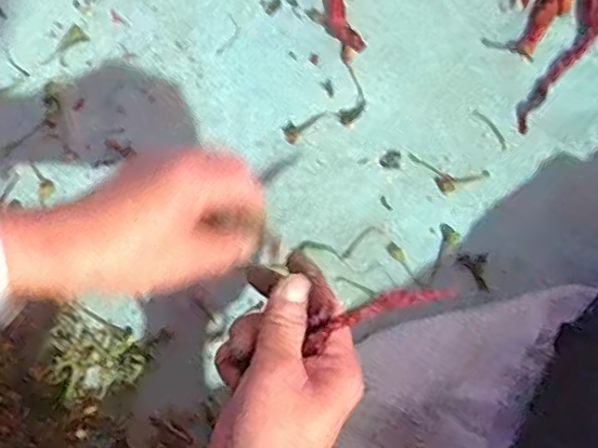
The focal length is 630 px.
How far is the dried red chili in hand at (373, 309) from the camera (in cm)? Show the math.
Edge pixels: (301, 351), (450, 289)
Physical size ~ 8.1 cm
Size in pixels = sqrt((450 - 301)**2 + (351 - 289)**2) = 161 px
Distance = focal length * physical size / size in pixels = 630 * 8.1 / 161 = 31.7 cm
